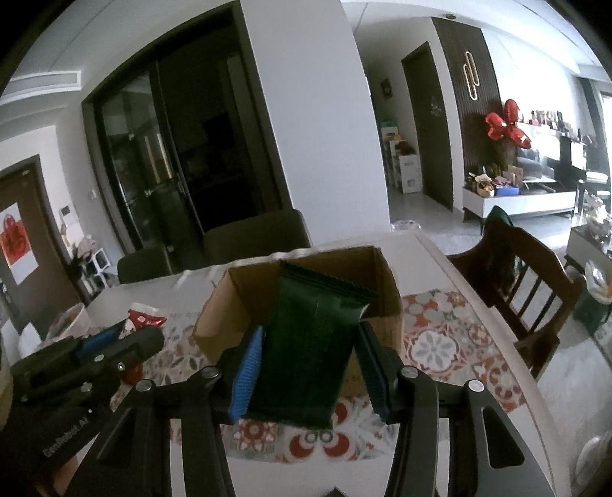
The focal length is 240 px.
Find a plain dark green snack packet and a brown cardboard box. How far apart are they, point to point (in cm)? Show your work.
Plain dark green snack packet: at (317, 314), depth ≈ 11.4 cm
Brown cardboard box: at (243, 301), depth ≈ 37.9 cm
Offset in the image plane ≈ 12.0 cm
Depth offset = 37.9 - 11.4 = 26.5 cm
Distance = sqrt(offset in the image plane^2 + depth offset^2) = sqrt(12.0^2 + 26.5^2) = 29.1 cm
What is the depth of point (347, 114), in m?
1.129
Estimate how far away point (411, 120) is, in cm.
274.0
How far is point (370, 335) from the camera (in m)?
0.096
